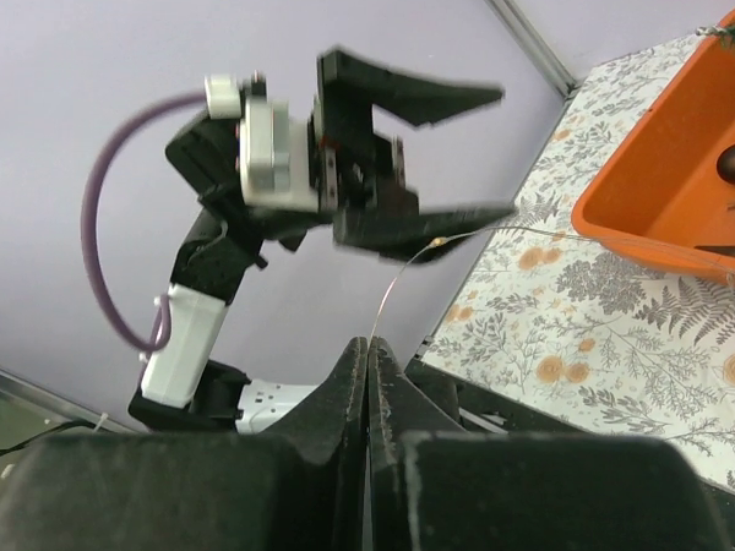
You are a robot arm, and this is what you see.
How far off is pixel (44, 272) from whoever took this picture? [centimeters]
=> 66.0 centimeters
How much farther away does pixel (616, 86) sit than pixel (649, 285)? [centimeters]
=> 29.9 centimeters
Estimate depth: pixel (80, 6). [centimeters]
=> 65.4 centimeters
